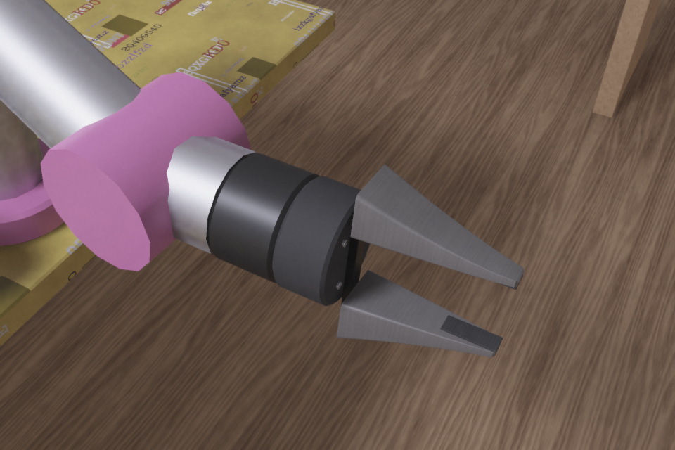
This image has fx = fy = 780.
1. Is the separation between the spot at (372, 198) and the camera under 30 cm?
No.
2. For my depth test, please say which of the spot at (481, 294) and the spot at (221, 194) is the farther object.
The spot at (481, 294).
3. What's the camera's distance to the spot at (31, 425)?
Around 141.4 cm.
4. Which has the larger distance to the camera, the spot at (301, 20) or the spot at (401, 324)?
The spot at (301, 20).
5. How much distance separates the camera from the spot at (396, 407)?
Around 145.8 cm.
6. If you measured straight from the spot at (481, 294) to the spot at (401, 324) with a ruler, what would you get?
Around 122.4 cm.
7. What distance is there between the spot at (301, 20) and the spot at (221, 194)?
Around 59.3 cm.
